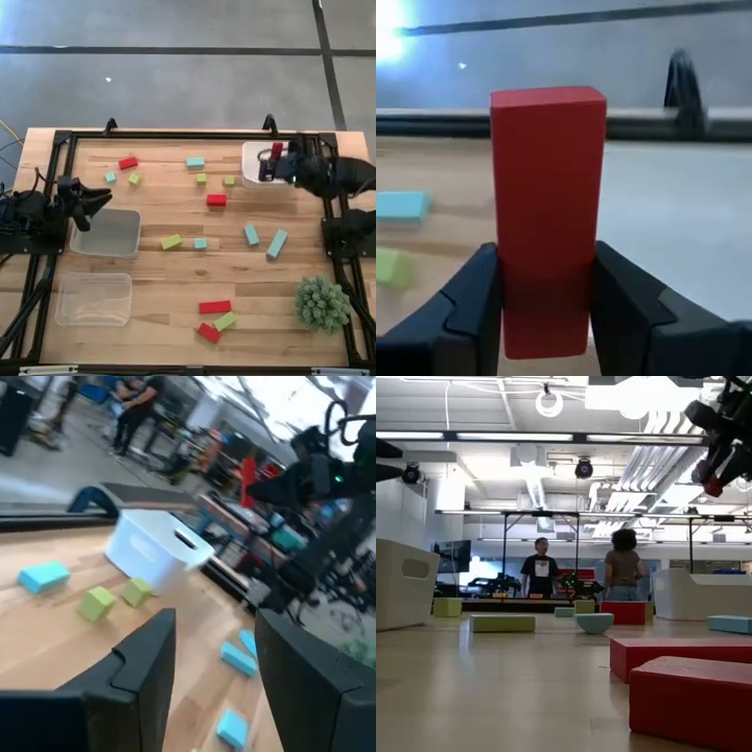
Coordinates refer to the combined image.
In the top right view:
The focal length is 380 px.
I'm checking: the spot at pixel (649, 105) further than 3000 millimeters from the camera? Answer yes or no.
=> No
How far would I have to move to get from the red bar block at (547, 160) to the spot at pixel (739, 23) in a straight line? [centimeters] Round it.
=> 193
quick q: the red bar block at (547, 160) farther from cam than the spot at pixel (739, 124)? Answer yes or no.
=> No
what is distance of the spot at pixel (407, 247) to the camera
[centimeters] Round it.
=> 37
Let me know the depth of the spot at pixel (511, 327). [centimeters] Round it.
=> 10
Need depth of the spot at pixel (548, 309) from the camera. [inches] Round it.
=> 4
